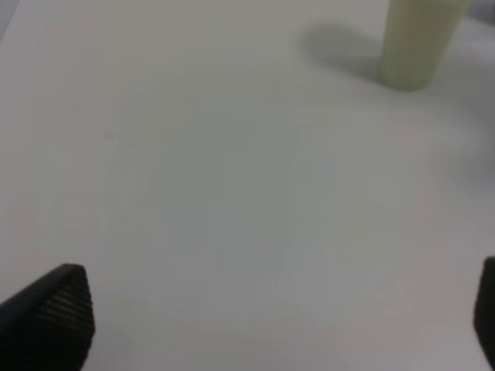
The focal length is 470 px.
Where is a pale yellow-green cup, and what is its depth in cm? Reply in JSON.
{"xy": [421, 26], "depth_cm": 36.6}
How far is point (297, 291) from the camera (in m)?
0.33
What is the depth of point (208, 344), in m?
0.30
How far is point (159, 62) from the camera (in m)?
0.47
